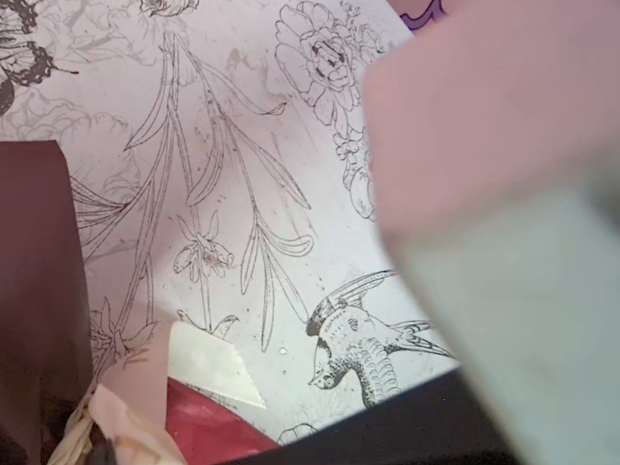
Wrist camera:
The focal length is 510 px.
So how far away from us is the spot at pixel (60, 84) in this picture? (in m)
Approx. 0.237m

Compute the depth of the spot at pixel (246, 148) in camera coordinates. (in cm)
Approx. 32.4cm

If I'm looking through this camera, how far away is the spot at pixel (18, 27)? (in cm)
Approx. 22.7cm

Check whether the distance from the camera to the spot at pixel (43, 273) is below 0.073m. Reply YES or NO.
NO

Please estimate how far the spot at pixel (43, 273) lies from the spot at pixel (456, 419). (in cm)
Approx. 10.8cm

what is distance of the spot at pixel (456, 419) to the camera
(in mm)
Approx. 111mm

